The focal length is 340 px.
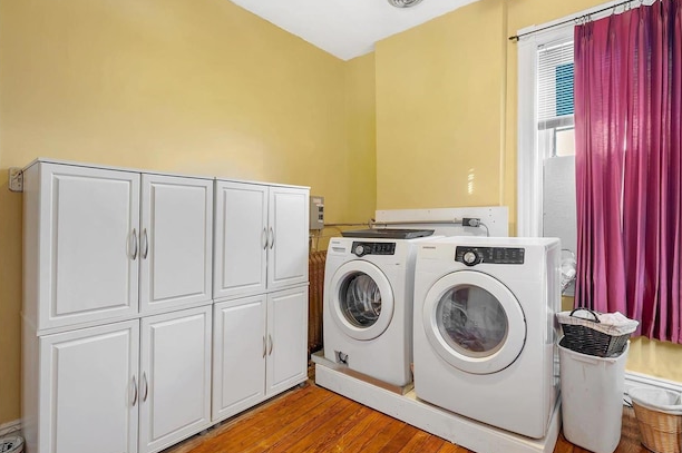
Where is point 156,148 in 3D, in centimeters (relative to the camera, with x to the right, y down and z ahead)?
(-116, -49, 214)

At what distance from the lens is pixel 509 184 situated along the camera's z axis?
252 centimetres

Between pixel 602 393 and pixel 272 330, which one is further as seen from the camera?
pixel 272 330

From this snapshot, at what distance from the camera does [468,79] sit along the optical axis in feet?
8.67

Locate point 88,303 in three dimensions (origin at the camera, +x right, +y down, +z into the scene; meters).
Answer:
(-1.07, 0.32, 1.45)

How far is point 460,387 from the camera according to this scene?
68.3 inches

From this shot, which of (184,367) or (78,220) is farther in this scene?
(184,367)

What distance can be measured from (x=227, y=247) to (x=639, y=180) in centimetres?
237

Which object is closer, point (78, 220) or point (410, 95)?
point (78, 220)

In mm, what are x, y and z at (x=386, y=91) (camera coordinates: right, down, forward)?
(416, -1241, 3123)

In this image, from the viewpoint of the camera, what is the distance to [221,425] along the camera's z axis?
6.27ft

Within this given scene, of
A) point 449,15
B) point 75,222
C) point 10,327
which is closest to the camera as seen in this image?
point 75,222

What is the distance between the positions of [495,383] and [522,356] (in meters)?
0.19

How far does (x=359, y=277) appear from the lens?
90.6 inches

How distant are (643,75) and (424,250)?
63.5 inches

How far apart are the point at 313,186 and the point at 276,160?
0.46 meters

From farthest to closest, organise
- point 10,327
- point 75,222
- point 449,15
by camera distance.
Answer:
point 449,15 → point 10,327 → point 75,222

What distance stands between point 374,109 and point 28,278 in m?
2.90

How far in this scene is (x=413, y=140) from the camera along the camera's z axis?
9.67ft

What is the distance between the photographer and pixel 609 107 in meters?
2.05

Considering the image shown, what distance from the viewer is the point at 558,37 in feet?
7.61

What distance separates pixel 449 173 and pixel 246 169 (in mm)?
1612

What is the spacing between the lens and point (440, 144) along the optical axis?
2795 mm
